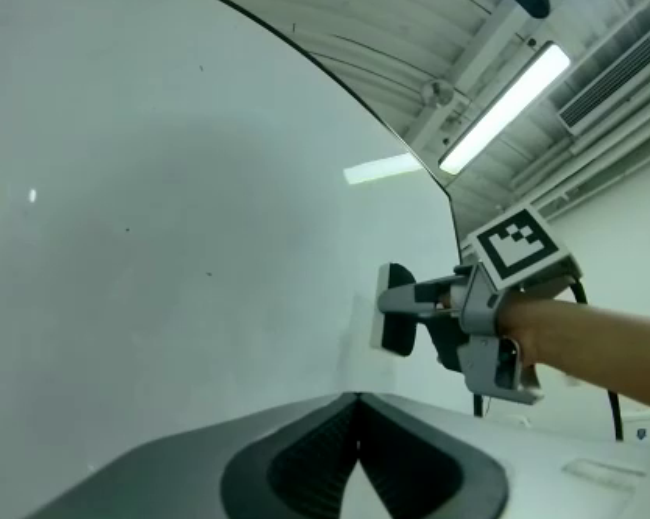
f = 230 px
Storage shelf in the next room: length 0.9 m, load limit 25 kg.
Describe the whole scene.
A large glossy white board with a few dark specks fills the left side, seen from below. On the right, a person's arm holds a grey gripper with a black-and-white square marker on top, and it grips a black and white eraser against the board. Above are a white ceiling with pipes and a bright tube-shaped light, and the dark fingers of another gripper show at the bottom.
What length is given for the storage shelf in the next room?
The storage shelf's length is given as 0.9 m.
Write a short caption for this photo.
Hand-held gripper wiping a whiteboard
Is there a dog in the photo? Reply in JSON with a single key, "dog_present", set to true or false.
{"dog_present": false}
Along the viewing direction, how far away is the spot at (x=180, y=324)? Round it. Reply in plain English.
About 18 cm from the camera.
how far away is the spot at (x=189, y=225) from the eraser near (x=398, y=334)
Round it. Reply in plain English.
Close to 24 cm.
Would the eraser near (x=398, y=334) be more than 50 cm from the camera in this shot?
no
